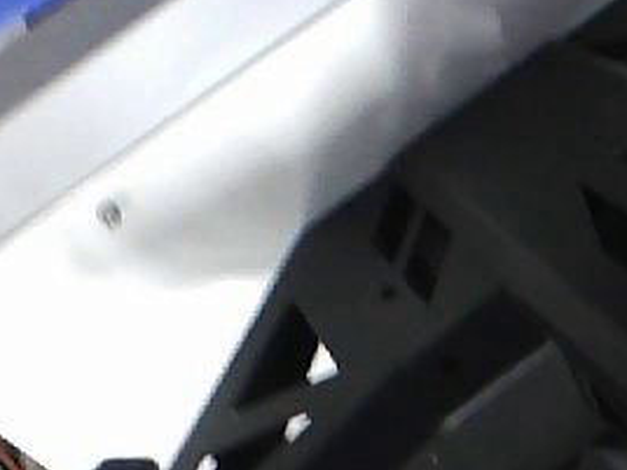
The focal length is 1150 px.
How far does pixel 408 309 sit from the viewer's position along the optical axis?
39.5 cm

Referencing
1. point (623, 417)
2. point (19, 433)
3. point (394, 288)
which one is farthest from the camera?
point (19, 433)

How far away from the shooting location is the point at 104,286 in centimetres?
46.8

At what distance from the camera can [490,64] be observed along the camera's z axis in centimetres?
47.8

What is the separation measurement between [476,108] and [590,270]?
147mm

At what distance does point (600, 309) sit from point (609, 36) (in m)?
0.178

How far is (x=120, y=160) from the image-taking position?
0.433 meters

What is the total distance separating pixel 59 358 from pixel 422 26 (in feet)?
0.663

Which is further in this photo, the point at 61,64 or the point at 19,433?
the point at 19,433

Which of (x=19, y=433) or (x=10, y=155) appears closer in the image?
(x=10, y=155)

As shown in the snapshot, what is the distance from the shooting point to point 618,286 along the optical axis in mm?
328

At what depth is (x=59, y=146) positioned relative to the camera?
1.415 feet

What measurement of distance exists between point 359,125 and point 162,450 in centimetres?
19.0

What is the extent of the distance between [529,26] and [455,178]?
0.275ft

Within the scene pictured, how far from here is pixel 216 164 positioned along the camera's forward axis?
1.484ft

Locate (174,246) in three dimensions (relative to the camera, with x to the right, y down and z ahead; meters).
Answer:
(-0.056, 0.005, 0.470)

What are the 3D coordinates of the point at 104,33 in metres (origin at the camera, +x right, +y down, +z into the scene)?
(-0.077, -0.075, 0.432)

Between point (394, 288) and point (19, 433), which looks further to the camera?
point (19, 433)

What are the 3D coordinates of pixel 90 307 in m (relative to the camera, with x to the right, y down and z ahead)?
(-0.090, 0.029, 0.473)

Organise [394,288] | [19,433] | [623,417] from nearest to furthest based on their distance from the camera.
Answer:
[623,417], [394,288], [19,433]

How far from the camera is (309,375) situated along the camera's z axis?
432 mm

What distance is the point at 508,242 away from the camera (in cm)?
37.9

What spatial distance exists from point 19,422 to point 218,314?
0.326 ft
